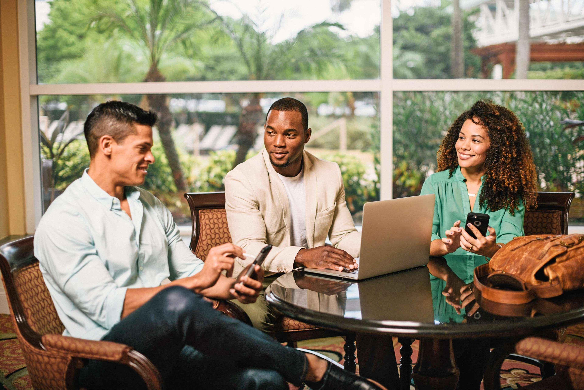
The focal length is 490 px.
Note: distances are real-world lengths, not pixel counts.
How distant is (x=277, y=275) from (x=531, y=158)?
1417mm

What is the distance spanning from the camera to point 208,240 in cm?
255

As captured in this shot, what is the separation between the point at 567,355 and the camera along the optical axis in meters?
1.27

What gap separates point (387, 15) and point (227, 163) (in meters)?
1.52

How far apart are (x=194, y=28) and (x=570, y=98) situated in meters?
2.65

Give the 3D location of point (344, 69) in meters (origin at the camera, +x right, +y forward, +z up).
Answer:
(0.37, 3.47, 0.88)

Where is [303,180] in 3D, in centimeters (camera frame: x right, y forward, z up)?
(6, 239, 7)

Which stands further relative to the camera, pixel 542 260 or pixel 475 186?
pixel 475 186

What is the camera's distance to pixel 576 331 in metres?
3.07

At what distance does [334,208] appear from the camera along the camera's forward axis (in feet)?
7.95

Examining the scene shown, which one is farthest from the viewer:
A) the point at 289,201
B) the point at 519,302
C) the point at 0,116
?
the point at 0,116

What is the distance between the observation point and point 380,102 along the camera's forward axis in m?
3.45

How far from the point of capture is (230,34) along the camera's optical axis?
3.46 metres

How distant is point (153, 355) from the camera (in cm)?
141

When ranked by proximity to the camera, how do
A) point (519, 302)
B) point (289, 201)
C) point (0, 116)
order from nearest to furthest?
point (519, 302), point (289, 201), point (0, 116)

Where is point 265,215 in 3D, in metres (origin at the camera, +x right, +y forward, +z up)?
(-0.12, 2.25, -0.09)

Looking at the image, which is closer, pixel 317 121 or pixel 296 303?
pixel 296 303

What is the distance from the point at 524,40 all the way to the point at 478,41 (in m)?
0.31

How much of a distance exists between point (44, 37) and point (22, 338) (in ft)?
9.11

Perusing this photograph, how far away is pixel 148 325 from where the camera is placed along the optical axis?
4.47ft

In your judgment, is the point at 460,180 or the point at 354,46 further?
the point at 354,46

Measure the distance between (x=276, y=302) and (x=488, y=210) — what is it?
1.32 m

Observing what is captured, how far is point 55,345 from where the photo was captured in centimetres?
132
